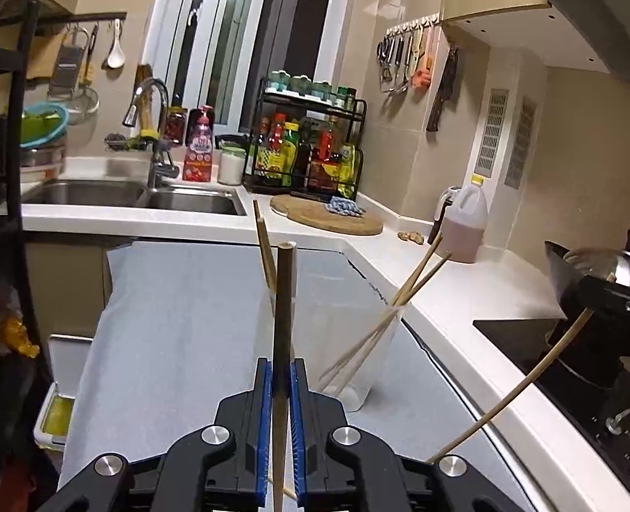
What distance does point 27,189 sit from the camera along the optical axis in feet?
2.577

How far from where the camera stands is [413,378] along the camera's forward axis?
469 millimetres

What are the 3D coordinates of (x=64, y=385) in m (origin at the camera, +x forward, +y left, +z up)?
(0.743, 0.719, -0.365)

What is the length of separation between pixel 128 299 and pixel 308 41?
1.266m

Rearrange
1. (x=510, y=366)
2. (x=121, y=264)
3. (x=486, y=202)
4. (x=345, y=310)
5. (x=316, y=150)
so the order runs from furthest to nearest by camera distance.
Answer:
1. (x=316, y=150)
2. (x=486, y=202)
3. (x=121, y=264)
4. (x=510, y=366)
5. (x=345, y=310)

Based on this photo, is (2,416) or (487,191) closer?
(2,416)

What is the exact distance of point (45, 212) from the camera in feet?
2.066

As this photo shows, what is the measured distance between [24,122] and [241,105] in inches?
32.82

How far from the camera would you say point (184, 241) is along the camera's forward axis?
75.3 cm

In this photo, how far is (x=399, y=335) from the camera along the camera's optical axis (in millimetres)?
569

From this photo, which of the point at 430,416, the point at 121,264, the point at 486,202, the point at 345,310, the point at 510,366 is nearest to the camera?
the point at 345,310

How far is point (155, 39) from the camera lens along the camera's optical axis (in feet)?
3.479

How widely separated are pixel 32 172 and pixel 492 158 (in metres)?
1.491

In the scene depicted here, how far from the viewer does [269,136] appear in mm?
1140

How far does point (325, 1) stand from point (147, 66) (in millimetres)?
787

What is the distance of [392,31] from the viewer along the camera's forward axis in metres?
1.058

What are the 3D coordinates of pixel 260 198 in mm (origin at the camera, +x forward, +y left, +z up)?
(1117, 177, 193)

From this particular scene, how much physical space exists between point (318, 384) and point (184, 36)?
4.551 feet

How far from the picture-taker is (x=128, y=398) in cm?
31.5

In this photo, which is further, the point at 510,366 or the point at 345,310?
the point at 510,366

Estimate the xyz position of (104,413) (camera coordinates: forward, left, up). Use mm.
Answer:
(283, 220, -164)

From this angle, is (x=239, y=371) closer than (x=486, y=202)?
Yes

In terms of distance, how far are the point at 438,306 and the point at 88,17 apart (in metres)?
1.474
